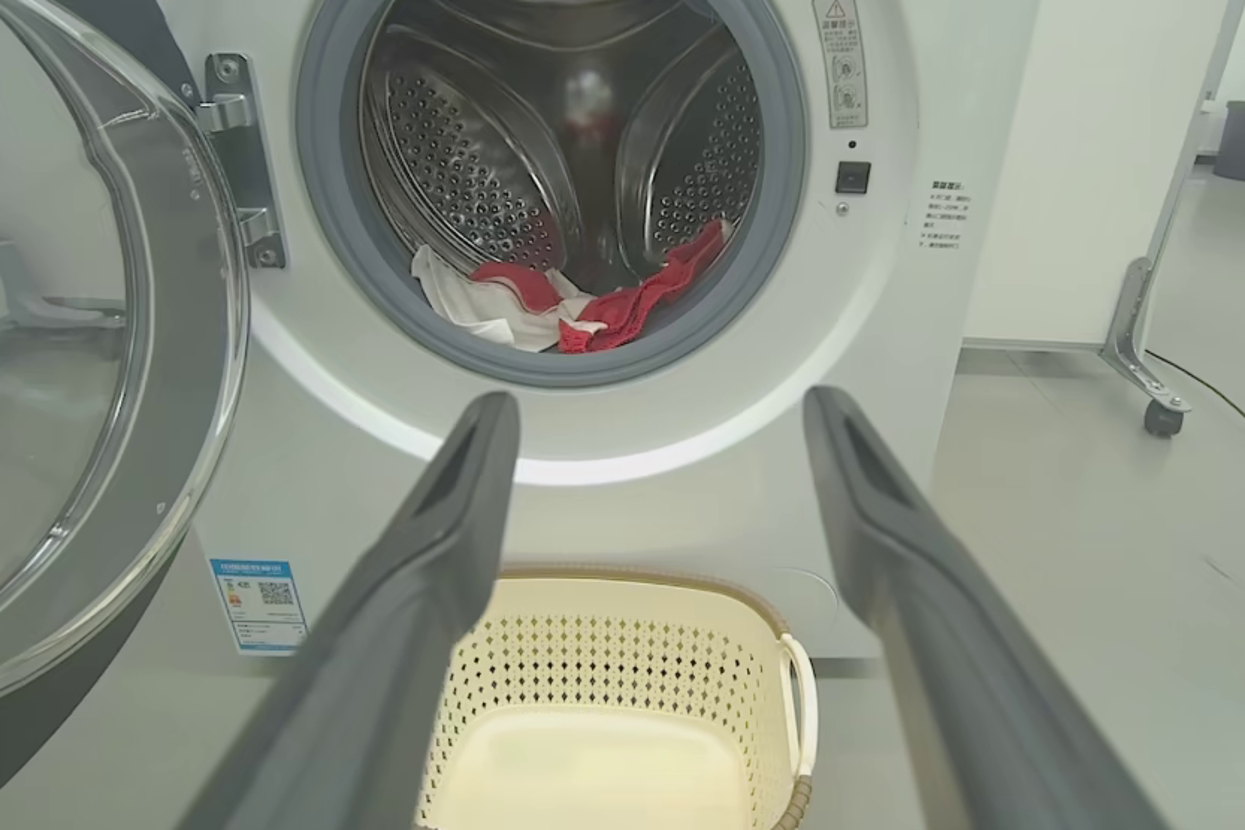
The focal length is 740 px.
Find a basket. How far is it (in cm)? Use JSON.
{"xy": [623, 727], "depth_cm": 61.8}
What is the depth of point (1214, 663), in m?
0.719
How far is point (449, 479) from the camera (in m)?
0.090
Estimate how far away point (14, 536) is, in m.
0.306
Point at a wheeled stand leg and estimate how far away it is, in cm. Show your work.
Pixel: (1121, 353)
Endpoints: (1121, 291), (1160, 435)
Span in pixels = sqrt((1160 - 1121)^2 + (435 - 291)^2) = 149 px
Physical span ≈ 24.1 cm
Depth = focal length * physical span / span in pixels = 740 * 24.1 / 149 = 119.7 cm
